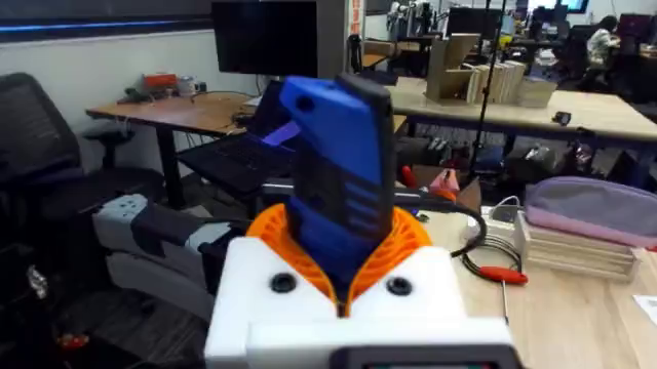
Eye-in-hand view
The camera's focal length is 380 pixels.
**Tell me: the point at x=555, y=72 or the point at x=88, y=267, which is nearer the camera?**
the point at x=88, y=267

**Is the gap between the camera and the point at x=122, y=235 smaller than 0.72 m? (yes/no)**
yes

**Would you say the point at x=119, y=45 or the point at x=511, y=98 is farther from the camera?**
the point at x=511, y=98

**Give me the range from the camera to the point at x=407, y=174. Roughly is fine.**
1.1 m

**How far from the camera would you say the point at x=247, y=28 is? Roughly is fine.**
1.7 m

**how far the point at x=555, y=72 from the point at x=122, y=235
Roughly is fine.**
6.0 m

